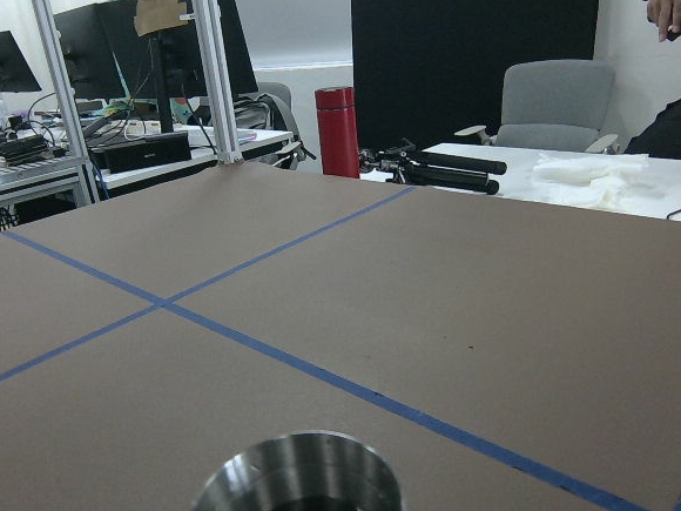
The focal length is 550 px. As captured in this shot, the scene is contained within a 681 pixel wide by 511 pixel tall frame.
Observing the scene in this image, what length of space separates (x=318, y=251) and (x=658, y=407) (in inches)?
13.45

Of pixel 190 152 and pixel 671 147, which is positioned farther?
pixel 190 152

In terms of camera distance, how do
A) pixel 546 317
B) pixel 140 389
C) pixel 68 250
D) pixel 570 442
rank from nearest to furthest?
pixel 570 442 → pixel 140 389 → pixel 546 317 → pixel 68 250

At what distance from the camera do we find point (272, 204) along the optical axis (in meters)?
0.73

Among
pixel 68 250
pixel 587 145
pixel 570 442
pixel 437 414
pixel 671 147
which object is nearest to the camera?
pixel 570 442

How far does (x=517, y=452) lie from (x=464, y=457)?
28mm

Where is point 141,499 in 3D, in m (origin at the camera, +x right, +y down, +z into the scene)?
(-0.101, 0.124, 0.279)

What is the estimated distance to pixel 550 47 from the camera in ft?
7.35

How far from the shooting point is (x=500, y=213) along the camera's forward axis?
0.62m

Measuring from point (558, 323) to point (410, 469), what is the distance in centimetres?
17.9

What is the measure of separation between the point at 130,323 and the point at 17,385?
95 mm

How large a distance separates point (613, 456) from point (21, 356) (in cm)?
41.3

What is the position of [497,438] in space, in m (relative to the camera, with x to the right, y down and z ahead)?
(0.085, 0.099, 0.296)

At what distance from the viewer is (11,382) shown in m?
0.39

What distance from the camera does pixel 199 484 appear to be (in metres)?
0.28

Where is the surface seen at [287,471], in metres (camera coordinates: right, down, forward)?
(-0.023, 0.093, 0.237)

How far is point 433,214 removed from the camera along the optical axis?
25.33 inches

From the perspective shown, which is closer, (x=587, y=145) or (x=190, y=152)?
(x=190, y=152)

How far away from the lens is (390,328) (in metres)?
0.41

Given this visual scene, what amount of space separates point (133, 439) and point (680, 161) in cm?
118.4

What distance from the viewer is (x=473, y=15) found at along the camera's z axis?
2.39 m

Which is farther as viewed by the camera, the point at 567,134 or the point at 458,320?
the point at 567,134

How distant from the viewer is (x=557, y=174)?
1.05 meters
